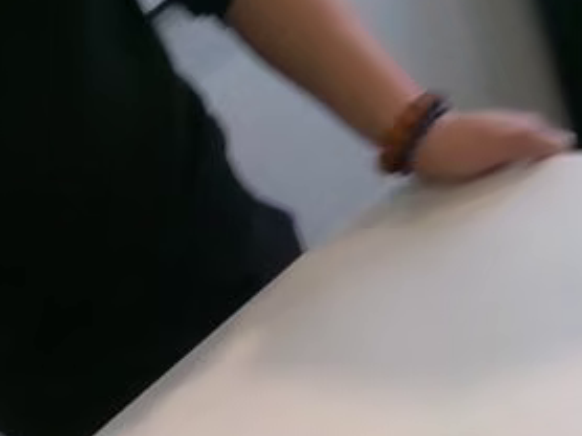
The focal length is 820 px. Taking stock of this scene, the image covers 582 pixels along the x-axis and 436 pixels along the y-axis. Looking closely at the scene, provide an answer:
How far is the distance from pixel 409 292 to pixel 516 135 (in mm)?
163

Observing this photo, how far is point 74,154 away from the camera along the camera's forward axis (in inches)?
25.77

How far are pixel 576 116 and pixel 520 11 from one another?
0.252 meters

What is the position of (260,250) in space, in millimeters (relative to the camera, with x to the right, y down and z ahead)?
(-32, 34, 846)

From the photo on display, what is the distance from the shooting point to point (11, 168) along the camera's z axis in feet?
2.062

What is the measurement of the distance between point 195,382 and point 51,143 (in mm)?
221

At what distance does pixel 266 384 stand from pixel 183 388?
0.317 ft

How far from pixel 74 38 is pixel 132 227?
16.8cm

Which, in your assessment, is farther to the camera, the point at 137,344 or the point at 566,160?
the point at 137,344

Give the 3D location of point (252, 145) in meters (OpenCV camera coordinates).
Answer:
(-0.072, -0.125, 1.493)

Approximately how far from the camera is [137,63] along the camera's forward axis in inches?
27.15

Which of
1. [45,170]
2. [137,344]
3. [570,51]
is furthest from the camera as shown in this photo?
[570,51]

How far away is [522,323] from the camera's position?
1.617ft

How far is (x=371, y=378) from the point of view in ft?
1.710

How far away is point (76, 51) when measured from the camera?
63.5 centimetres

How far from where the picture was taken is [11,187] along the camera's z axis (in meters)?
0.634

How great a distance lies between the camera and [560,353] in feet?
1.479

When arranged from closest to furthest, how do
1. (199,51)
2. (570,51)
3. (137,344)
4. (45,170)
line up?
(45,170)
(137,344)
(199,51)
(570,51)

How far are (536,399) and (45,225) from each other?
412mm

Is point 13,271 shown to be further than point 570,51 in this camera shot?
No

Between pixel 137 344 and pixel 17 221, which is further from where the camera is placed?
pixel 137 344

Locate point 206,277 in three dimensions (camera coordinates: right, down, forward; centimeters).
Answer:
(-8.1, 5.7, 78.2)

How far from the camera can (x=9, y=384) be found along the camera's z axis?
76.2cm
